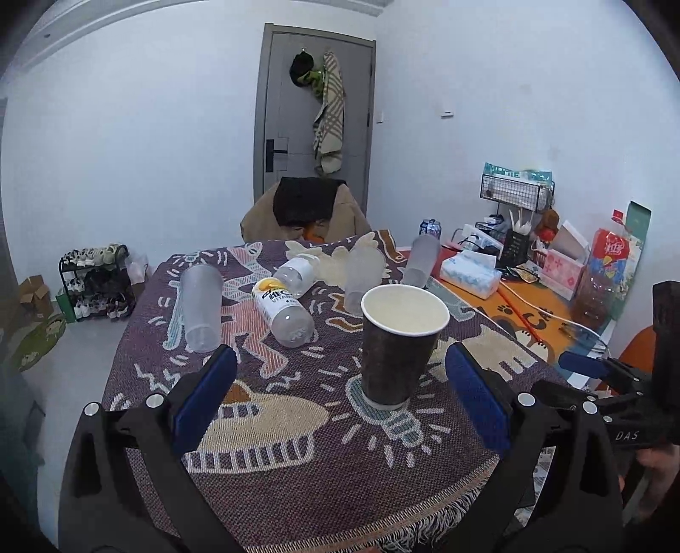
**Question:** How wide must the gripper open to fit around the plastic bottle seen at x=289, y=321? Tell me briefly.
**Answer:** 57 millimetres

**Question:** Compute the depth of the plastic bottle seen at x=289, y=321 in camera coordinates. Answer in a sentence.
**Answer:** The plastic bottle seen at x=289, y=321 sits about 360 millimetres away.

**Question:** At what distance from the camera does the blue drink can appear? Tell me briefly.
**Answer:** Depth: 708 millimetres.

